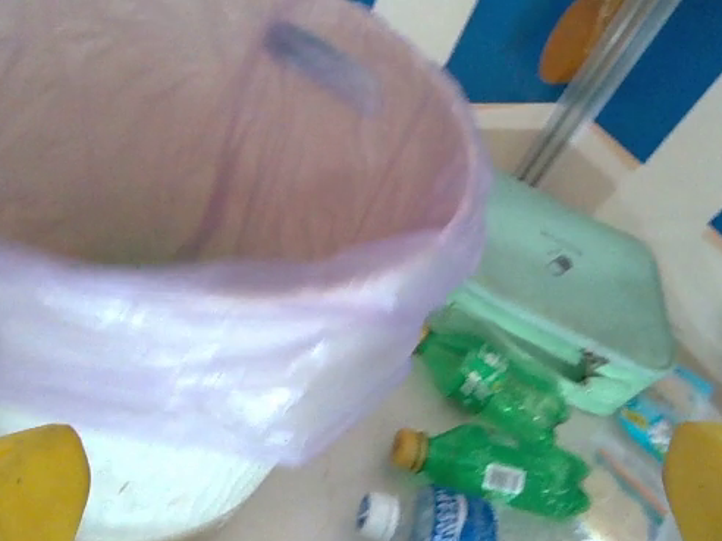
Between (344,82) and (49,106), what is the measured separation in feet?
0.586

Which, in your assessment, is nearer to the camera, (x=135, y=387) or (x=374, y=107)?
(x=135, y=387)

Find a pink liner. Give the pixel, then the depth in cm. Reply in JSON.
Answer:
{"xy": [190, 330], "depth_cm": 15.2}

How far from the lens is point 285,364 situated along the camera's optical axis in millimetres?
175

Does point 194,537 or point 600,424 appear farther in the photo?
point 600,424

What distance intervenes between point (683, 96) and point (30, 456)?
800mm

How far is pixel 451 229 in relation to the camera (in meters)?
0.212

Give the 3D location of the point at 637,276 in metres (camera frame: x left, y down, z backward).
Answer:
(-0.307, 0.006, -0.637)

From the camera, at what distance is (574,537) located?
492 mm

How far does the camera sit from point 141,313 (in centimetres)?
14.5

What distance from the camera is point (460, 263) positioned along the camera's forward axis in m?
0.214

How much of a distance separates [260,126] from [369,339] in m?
0.235

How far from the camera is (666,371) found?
21.43 inches

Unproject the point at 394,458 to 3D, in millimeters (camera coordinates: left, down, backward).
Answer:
(-26, 145, -455)

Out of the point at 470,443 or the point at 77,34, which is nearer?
the point at 77,34

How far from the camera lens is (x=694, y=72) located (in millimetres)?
684

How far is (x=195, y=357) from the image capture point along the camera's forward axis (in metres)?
0.160

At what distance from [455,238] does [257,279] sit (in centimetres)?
8.4
